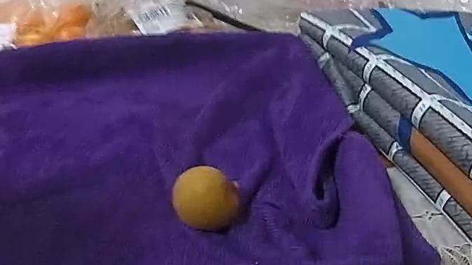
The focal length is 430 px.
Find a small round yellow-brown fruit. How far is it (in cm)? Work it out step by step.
Pixel: (203, 198)
Edge pixels: (172, 198), (238, 198)
Apparent span = 238 - 172 = 66 px
Actual span ~ 2.8 cm
Depth = focal length * actual span / apparent span = 430 * 2.8 / 66 = 18.2 cm
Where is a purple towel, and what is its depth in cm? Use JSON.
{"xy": [48, 154], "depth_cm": 23.9}
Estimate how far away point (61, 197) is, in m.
0.211
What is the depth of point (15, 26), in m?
0.339
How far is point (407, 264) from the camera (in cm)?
16.3
